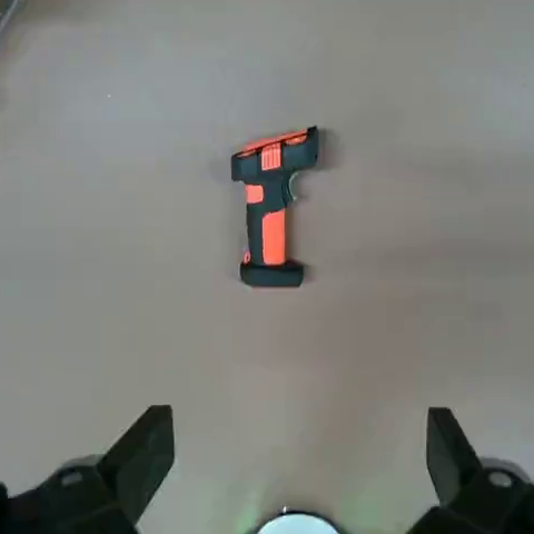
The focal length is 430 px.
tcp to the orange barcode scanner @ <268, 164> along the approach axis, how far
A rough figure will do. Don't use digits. thirty-four centimetres
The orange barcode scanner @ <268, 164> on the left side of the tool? yep
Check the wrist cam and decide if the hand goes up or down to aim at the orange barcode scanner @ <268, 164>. up
